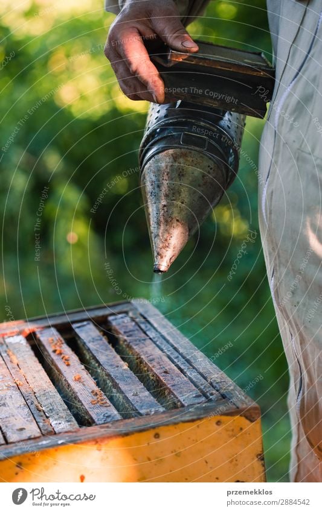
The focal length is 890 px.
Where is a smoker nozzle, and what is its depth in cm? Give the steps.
Pixel: (185, 171)
Edge pixels: (157, 272), (202, 107)
Size in pixels = sqrt((202 - 157)^2 + (272 - 107)^2) = 171 px
True size: about 20.0 cm
Distance = focal length * true size / size in pixels = 890 * 20.0 / 171 = 104.1 cm
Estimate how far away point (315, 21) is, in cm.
95.6
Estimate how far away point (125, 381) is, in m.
1.106
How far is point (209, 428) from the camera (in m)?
1.003
